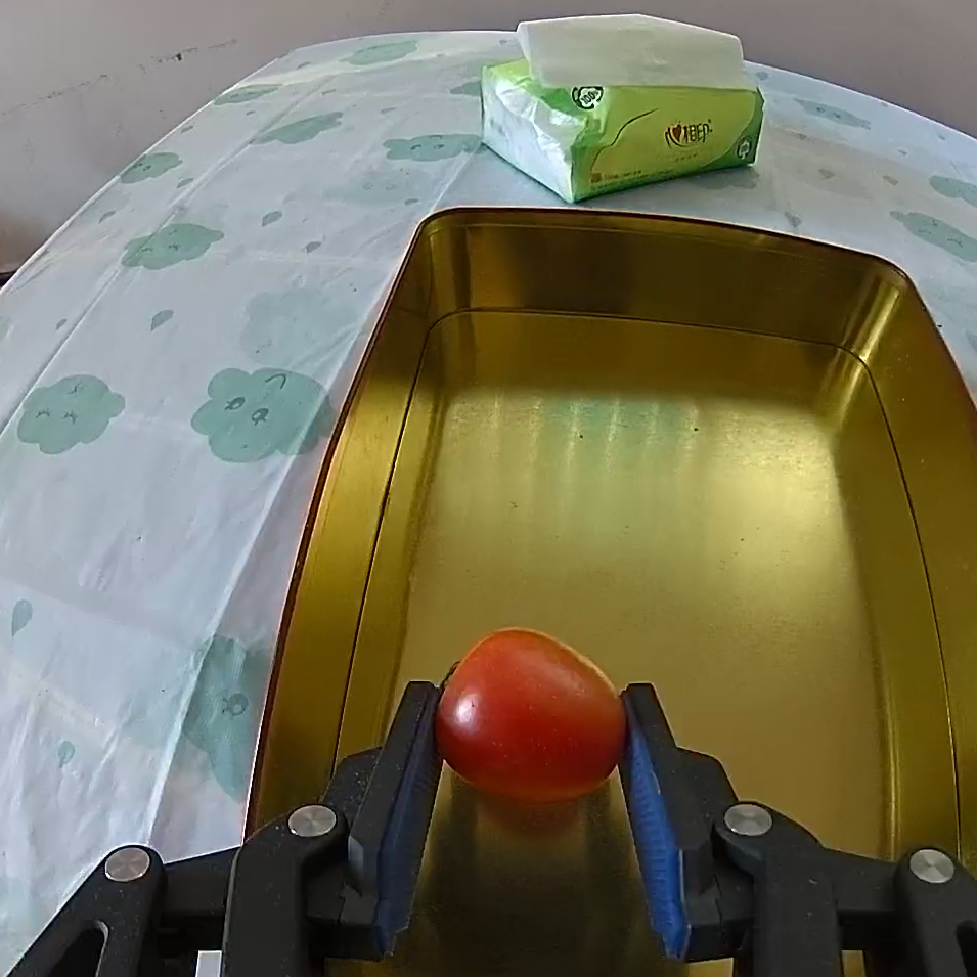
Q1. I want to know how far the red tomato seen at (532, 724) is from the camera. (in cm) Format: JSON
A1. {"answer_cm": 11}

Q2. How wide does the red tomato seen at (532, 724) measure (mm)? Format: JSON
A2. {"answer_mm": 35}

